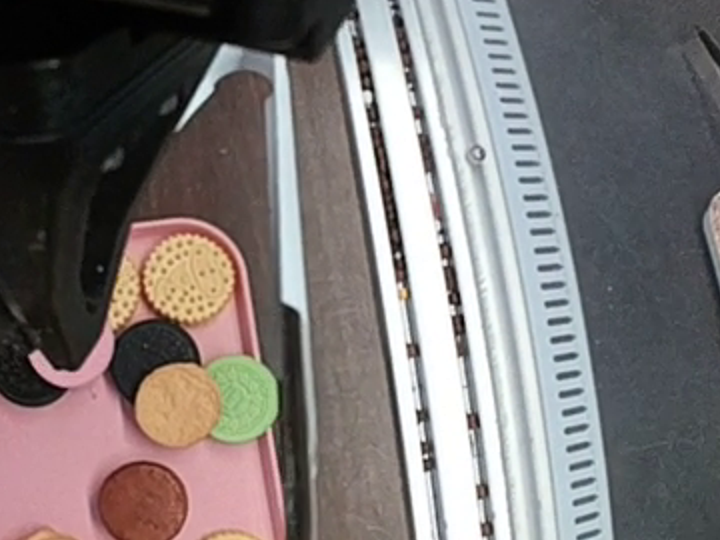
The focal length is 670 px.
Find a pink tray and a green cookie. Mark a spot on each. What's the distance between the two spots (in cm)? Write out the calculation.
Pink tray: at (43, 461), depth ~ 32.2 cm
Green cookie: at (247, 385), depth ~ 33.2 cm
Gap across the image ~ 11.3 cm
Depth gap = 33.2 - 32.2 = 1.0 cm
Straight-line distance = sqrt(gap across the image**2 + depth gap**2) = sqrt(11.3**2 + 1.0**2) = 11.3 cm
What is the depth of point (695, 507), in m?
0.374
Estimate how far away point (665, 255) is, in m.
0.406
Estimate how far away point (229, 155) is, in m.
0.374
